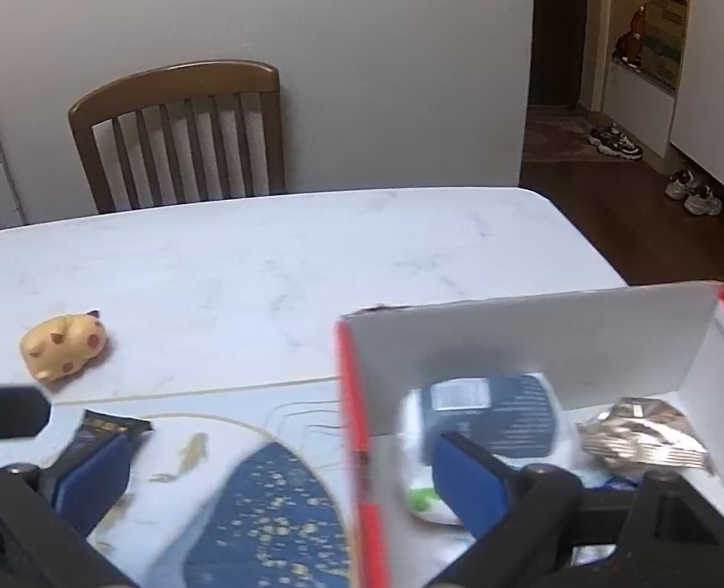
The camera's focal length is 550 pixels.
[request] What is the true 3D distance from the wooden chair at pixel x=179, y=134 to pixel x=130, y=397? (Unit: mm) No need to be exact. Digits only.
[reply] 926
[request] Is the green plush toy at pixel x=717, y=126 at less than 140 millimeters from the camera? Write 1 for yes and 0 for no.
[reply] Not found.
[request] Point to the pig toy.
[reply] x=64, y=348
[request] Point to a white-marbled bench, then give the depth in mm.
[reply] x=265, y=262, 555 millimeters
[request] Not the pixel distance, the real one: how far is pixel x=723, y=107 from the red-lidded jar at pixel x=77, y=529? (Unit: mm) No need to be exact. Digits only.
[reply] Not in view.
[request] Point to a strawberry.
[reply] No strawberry in view.
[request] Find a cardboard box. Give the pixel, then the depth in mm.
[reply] x=535, y=337, 349 millimeters
